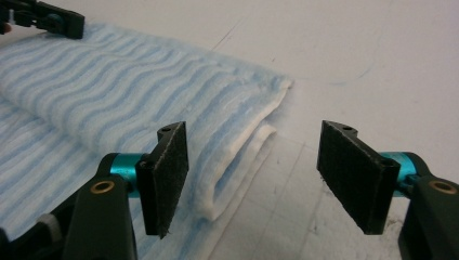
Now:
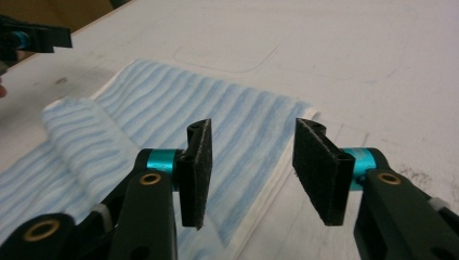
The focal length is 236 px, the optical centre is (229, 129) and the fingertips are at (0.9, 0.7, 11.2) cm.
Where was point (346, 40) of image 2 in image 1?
[313, 26]
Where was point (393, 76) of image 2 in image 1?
[366, 77]
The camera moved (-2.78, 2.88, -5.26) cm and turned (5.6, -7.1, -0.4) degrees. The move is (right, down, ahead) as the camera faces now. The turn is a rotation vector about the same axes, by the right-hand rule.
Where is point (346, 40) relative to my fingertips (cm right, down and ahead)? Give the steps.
In image 1: (313, 26)
Lens distortion: small
Without the rotation = (313, 26) rotated by (-5.6, 7.1, 0.4) degrees = (344, 49)
Disparity in y = 49 - 40 = 9 px, too small to triangulate
Depth ~ 27.6 cm
Right of the camera ~ 13.9 cm
Down from the camera ~ -10.5 cm
Offset = (right, down, depth) - fingertips = (13.9, -10.5, 27.6) - (0.9, 0.7, 11.2) = (13.0, -11.2, 16.4) cm
Between the fingers? no
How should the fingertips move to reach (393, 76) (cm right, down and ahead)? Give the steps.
In image 1: (366, 77)
Lens distortion: small
Without the rotation = (366, 77) rotated by (-5.6, 7.1, 0.4) degrees = (406, 99)
Disparity in y = 99 - 76 = 23 px
Pixels from centre = 99 - 129 = -30 px
Depth = (focal length * move down - pixels from centre * move ahead) / disparity = (236 * 2.88 - (-30) * (-5.26)) / 23 = (679.68 - 157.8) / 23 = 521.88 / 23 = 22.7 cm
Right of the camera ~ 16.0 cm
Down from the camera ~ -5.2 cm
Offset = (right, down, depth) - fingertips = (16.0, -5.2, 22.7) - (0.9, 0.7, 11.2) = (15.1, -5.9, 11.5) cm
Between the fingers? no
